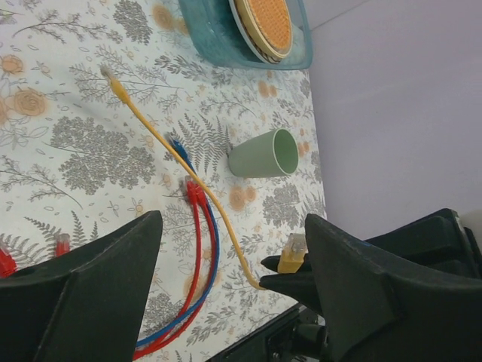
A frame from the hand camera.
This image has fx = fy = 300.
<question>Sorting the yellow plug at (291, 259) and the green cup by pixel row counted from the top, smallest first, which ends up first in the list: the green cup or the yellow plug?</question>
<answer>The green cup</answer>
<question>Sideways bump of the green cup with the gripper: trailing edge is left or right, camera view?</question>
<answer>Left</answer>
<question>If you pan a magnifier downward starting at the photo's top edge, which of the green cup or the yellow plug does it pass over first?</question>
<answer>The green cup</answer>
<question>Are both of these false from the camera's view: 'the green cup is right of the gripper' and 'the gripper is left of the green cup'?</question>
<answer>No</answer>
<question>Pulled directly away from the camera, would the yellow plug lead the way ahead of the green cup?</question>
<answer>No</answer>
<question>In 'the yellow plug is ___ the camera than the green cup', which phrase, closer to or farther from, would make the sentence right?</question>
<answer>Closer to</answer>
